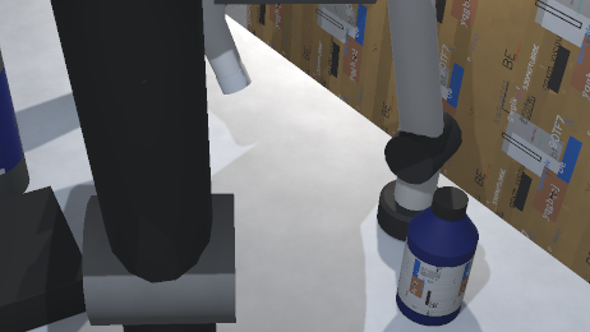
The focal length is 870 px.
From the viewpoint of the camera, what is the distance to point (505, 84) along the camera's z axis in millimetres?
1204

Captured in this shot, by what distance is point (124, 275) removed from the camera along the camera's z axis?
56.7 centimetres

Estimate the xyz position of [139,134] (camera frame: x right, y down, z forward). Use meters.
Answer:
(-0.080, -0.016, 0.446)

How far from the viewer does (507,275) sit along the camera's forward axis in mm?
868

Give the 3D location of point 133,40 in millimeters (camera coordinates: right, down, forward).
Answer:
(-73, -57, 393)

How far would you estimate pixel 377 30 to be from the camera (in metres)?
1.378

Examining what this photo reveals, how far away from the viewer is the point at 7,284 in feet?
2.539

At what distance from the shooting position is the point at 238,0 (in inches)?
21.23

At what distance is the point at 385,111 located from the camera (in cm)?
144.0

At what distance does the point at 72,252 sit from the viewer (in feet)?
2.650

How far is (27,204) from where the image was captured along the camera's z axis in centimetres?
85.5
